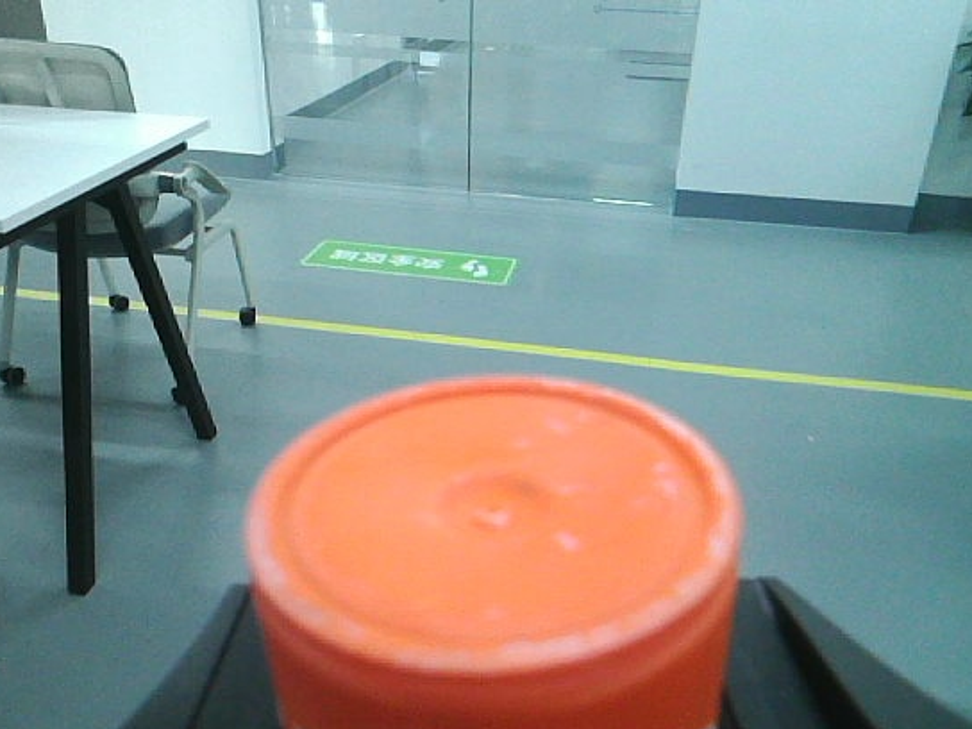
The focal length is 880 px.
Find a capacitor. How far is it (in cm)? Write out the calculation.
Location: (494, 592)
Endpoints: (258, 617), (733, 617)
Size in the image = 733 − 258 = 475 px
Physical size ≈ 4.0 cm
Depth = focal length × physical size ÷ size in the image = 880 × 4.0 ÷ 475 = 7.4 cm
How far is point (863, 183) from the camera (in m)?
3.60
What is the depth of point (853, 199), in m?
3.64
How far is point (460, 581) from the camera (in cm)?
7.3
